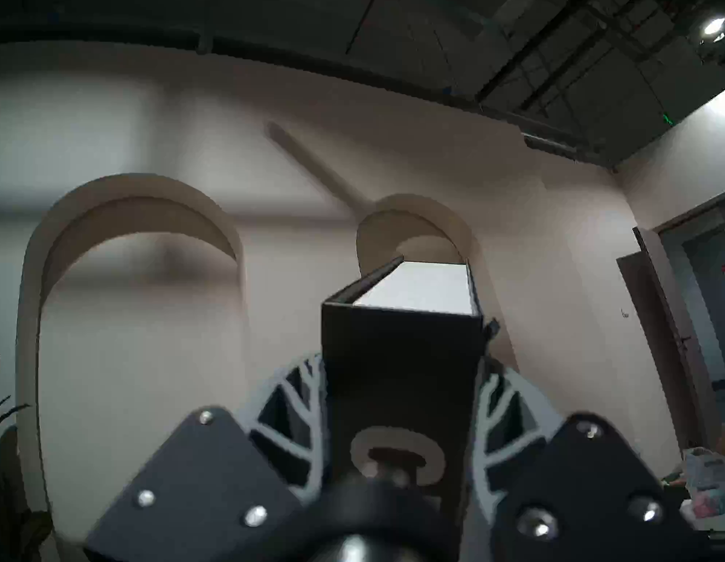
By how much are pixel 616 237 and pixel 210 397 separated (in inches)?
140.45

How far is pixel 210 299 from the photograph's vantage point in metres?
1.507

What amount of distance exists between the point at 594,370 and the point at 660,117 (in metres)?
4.767

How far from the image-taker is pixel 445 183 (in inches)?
80.98

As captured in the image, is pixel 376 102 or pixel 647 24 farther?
pixel 647 24

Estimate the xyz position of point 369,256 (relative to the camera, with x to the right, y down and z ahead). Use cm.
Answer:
(3.0, -12.6, 189.0)

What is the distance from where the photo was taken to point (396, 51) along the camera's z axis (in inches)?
149.53

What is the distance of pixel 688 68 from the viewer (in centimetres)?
357.4

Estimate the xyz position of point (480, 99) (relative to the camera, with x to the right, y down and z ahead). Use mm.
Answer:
(763, -1190, 2156)

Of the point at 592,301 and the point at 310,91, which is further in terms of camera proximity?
the point at 592,301

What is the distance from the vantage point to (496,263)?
1976mm

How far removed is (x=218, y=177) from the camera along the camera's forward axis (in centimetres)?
150.7

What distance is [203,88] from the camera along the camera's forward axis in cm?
163.0

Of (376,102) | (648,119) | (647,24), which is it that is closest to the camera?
(376,102)

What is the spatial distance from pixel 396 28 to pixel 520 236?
2.907 metres

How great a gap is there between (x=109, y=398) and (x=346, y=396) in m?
1.510

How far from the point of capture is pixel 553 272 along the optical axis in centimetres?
214.9

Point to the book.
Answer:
(399,365)
